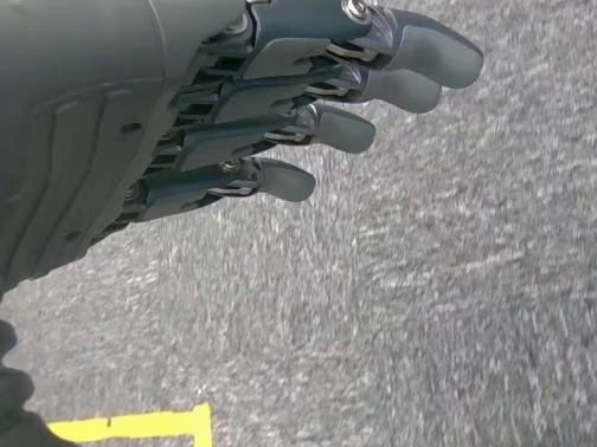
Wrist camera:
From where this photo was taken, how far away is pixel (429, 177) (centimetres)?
The depth is 54.2 cm.
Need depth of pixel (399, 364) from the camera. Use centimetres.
52.5 cm.
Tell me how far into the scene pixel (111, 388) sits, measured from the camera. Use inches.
Depth: 30.5 in.
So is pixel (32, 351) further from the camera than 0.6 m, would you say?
Yes.
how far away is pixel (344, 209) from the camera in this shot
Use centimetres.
Somewhere near 59.7 cm.
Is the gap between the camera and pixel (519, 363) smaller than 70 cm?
Yes.
